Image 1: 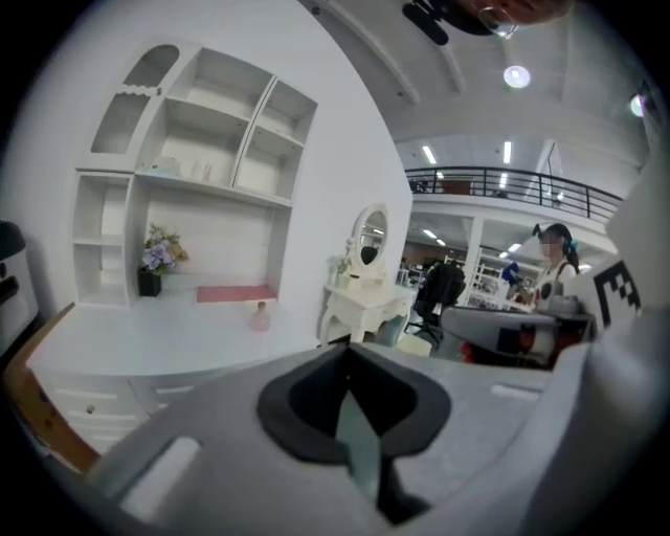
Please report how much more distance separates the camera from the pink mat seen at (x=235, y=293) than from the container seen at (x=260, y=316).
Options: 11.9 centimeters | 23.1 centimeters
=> 23.1 centimeters
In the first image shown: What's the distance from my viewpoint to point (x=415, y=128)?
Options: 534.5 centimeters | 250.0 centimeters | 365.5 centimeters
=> 250.0 centimeters
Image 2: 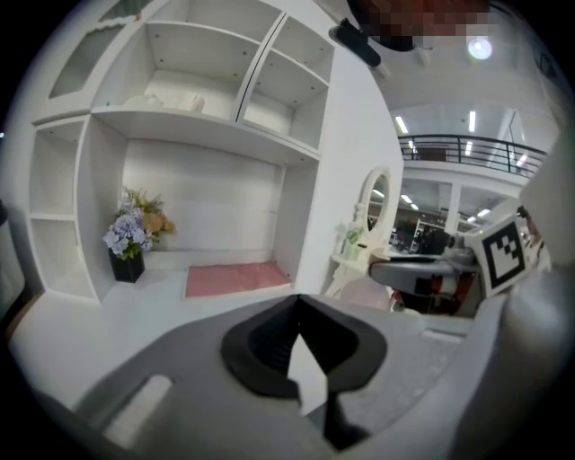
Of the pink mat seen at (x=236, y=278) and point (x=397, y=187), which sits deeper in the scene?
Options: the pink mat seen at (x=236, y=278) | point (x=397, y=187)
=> point (x=397, y=187)
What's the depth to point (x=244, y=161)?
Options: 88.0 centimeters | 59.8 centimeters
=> 59.8 centimeters
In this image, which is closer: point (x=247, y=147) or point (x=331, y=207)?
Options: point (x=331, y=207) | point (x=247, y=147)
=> point (x=247, y=147)
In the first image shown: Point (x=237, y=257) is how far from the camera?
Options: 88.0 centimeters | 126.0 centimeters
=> 88.0 centimeters
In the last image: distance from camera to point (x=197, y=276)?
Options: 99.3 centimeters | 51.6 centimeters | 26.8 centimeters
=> 51.6 centimeters
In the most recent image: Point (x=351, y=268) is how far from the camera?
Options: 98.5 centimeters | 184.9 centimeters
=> 98.5 centimeters
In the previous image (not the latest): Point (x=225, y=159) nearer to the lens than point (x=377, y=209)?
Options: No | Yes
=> Yes
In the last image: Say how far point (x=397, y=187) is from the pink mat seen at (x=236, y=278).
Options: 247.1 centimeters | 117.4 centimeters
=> 247.1 centimeters
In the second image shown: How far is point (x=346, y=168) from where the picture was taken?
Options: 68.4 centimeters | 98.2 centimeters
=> 98.2 centimeters
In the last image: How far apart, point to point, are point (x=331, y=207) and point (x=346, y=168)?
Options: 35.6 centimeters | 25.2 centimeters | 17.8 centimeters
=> 35.6 centimeters
